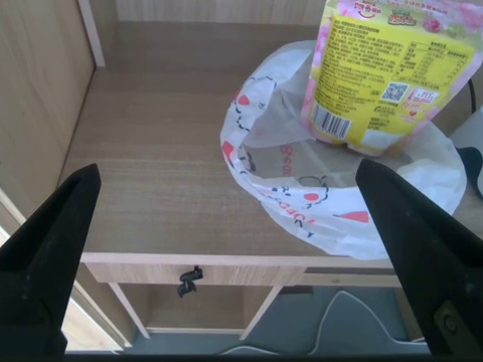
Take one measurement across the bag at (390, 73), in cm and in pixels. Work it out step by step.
Real span: about 16.3 cm
Opposite edges: (314, 57), (461, 88)
Apparent span = sqrt((461 - 314)^2 + (88 - 57)^2) = 150 px
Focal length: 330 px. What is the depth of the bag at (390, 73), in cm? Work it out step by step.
Distance = focal length * real span / apparent span = 330 * 16.3 / 150 = 35.9 cm
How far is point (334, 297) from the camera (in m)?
1.093
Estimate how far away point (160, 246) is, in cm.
37.7
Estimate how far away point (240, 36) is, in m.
0.613
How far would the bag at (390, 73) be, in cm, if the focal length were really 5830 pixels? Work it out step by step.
Distance = focal length * real span / apparent span = 5830 * 16.3 / 150 = 633.5 cm
